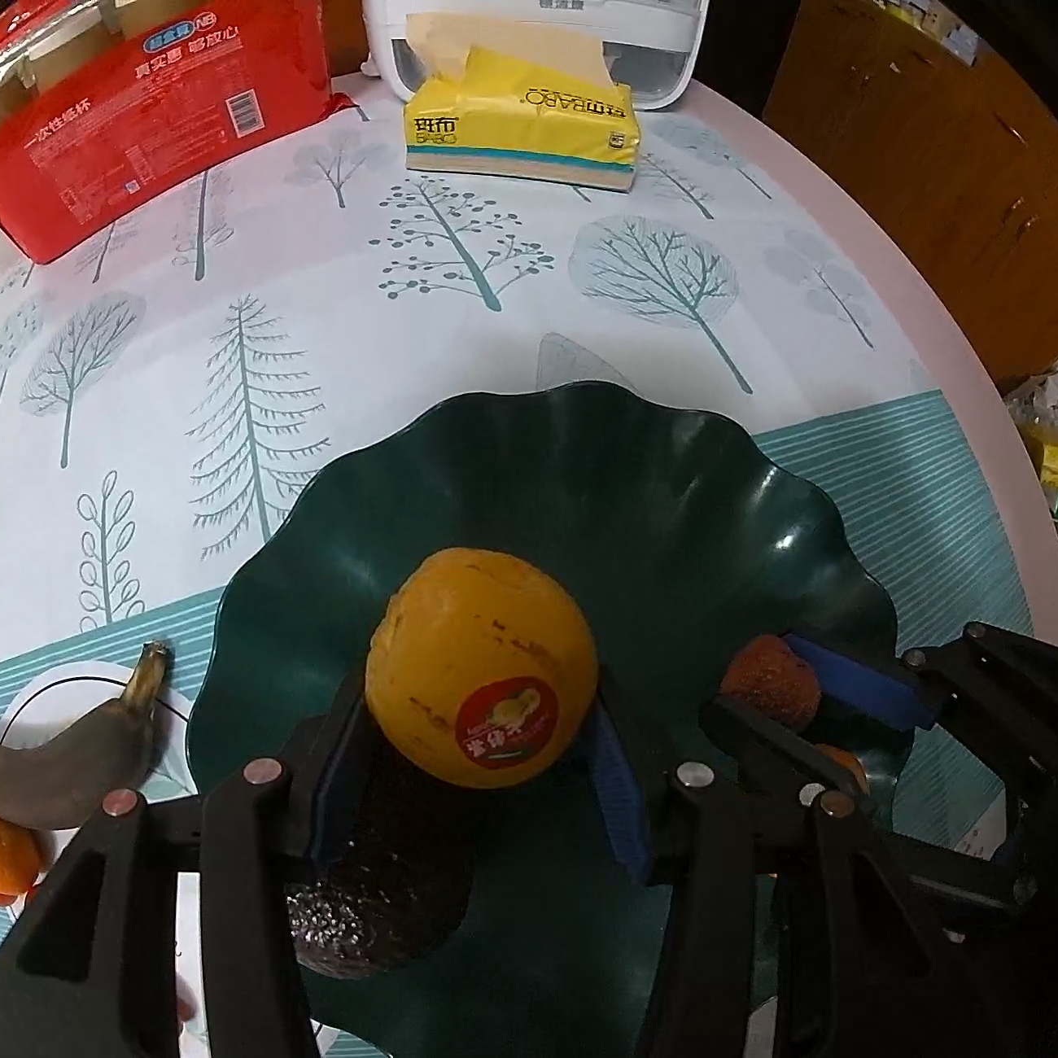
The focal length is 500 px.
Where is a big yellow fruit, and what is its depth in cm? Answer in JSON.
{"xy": [482, 662], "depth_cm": 8.6}
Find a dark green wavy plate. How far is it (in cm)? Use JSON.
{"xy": [685, 545], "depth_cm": 16.0}
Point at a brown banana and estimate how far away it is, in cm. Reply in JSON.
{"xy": [102, 736], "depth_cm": 12.9}
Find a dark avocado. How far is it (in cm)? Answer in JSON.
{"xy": [391, 902], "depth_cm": 9.1}
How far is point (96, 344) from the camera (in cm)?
20.8
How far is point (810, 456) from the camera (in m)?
0.181
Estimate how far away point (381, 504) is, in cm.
15.3
